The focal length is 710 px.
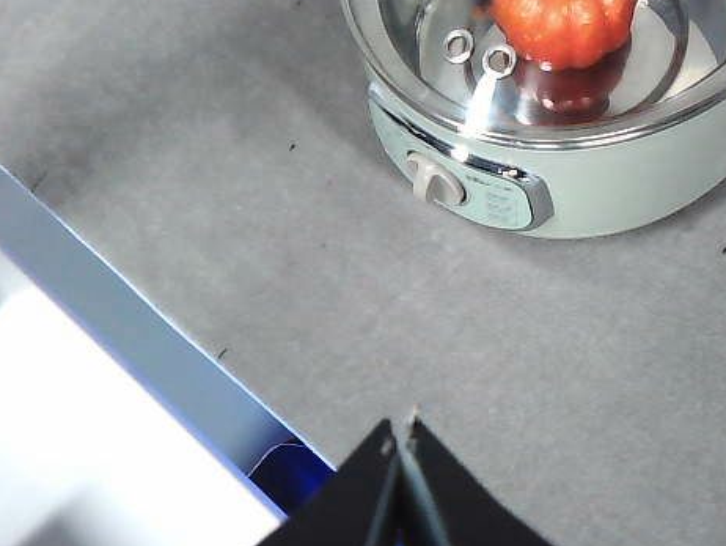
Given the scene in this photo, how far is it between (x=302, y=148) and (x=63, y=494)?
288 millimetres

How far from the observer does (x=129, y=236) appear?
542mm

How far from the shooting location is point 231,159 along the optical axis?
541 millimetres

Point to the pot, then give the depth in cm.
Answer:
(624, 177), 35.1 cm

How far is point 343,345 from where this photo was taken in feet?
1.540

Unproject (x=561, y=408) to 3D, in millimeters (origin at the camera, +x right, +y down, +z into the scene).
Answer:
(119, 81, 418)

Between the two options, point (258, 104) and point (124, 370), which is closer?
point (124, 370)

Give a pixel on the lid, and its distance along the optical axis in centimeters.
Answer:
(703, 19), 44.1 centimeters

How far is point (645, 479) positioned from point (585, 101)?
0.755 feet

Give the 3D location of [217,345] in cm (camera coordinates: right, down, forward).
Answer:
(-10.0, 5.0, 49.3)

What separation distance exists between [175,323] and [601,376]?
29.1 centimetres

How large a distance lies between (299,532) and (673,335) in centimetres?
37.9

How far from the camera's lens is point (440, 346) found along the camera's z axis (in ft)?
1.480

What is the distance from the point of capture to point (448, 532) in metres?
0.087

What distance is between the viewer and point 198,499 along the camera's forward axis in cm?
45.4

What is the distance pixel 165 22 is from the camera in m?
0.601

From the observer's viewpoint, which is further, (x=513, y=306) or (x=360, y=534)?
(x=513, y=306)

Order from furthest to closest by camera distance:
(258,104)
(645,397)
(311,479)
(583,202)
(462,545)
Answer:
(311,479) → (258,104) → (645,397) → (583,202) → (462,545)

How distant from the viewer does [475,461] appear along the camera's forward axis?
16.60 inches

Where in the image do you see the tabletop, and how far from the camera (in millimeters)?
[200, 129], 557 millimeters
